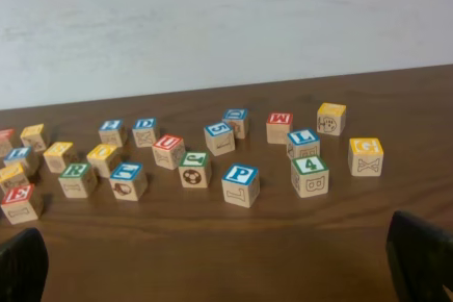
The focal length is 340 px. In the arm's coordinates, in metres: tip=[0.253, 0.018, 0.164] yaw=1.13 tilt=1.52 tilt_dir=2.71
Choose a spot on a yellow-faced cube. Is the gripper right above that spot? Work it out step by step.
Yellow-faced cube: pixel (330, 117)
Going straight down, the gripper lands: below the image
Error right in the image ≈ 0.141 m
Error up in the image ≈ 0.323 m
Image right, in the arm's axes = (cos(yaw), sin(yaw)) = (cos(1.13), sin(1.13)) = (0.427, 0.904)
Image up, in the arm's axes = (-sin(yaw), cos(yaw)) = (-0.904, 0.427)
Move = error right · image right + error up · image up = 0.141 · (0.427, 0.904) + 0.323 · (-0.904, 0.427) = (-0.232, 0.265) m
Target = tip + move = (0.253, 0.018) + (-0.232, 0.265) = (0.021, 0.283) m
Distance to move = √((-0.232)² + 0.265²) = 0.352 m
Lined up (within 0.02 m)? 0.352 ≥ 0.02, so no
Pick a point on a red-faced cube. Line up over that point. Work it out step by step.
Red-faced cube: pixel (169, 146)
Going straight down, the gripper lands: below the image
Error right in the image ≈ -0.064 m
Error up in the image ≈ 0.291 m
Image right, in the arm's axes = (cos(yaw), sin(yaw)) = (cos(1.13), sin(1.13)) = (0.427, 0.904)
Image up, in the arm's axes = (-sin(yaw), cos(yaw)) = (-0.904, 0.427)
Move = error right · image right + error up · image up = -0.064 · (0.427, 0.904) + 0.291 · (-0.904, 0.427) = (-0.290, 0.066) m
Target = tip + move = (0.253, 0.018) + (-0.290, 0.066) = (-0.037, 0.084) m
Distance to move = √((-0.290)² + 0.066²) = 0.297 m
Already lined up (within 0.02 m)? 0.297 ≥ 0.02, so no
